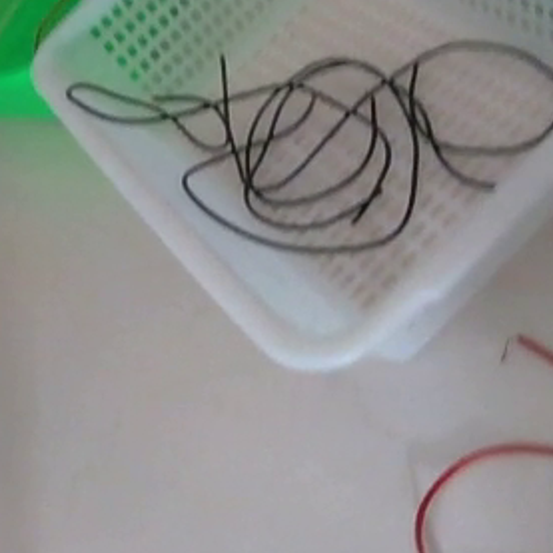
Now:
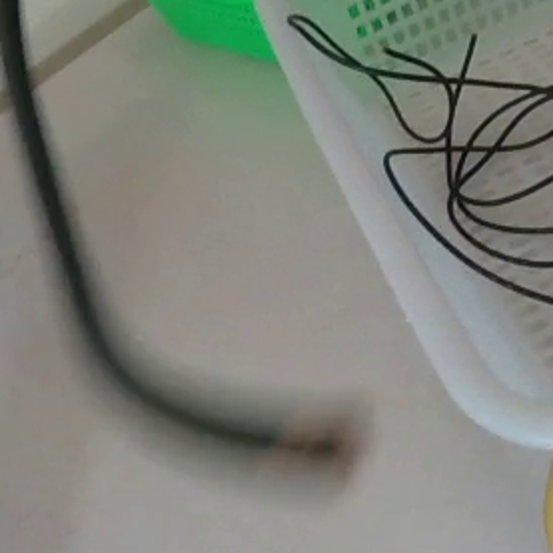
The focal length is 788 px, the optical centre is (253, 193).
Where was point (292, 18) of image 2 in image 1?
[71, 91]
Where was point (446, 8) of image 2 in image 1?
[197, 34]
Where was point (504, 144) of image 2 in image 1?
[275, 133]
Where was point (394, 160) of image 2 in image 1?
[191, 179]
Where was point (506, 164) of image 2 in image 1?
[281, 149]
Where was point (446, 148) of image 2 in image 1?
[233, 151]
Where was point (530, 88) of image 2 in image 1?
[275, 87]
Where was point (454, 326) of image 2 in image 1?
[256, 304]
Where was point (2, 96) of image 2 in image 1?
out of view
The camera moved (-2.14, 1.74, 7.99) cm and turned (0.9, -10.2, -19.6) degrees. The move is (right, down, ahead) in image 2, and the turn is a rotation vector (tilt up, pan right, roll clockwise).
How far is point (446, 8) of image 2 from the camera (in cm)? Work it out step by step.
Same point in image 1: (197, 34)
Lens distortion: small
Corrected for the turn = (197, 34) rotated by (-0.9, 10.2, 19.6) degrees = (390, 60)
Shift in x = 390 − 446 = -56 px
Pixels from centre = 390 − 253 = 137 px
Depth = (focal length × move right − pixels from centre × move ahead) ÷ shift = (788 × (-2.14) − 137 × 7.99) ÷ (-56) = (-1686.32 − 1094.63) ÷ (-56) = -2780.95 ÷ (-56) = 49.7 cm
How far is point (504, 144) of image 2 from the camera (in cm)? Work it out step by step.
Same point in image 1: (275, 133)
Lens distortion: small
Corrected for the turn = (275, 133) rotated by (-0.9, 10.2, 19.6) degrees = (432, 179)
Shift in x = 432 − 504 = -72 px
Pixels from centre = 432 − 253 = 179 px
Depth = (focal length × move right − pixels from centre × move ahead) ÷ shift = (788 × (-2.14) − 179 × 7.99) ÷ (-72) = (-1686.32 − 1430.21) ÷ (-72) = -3116.53 ÷ (-72) = 43.3 cm
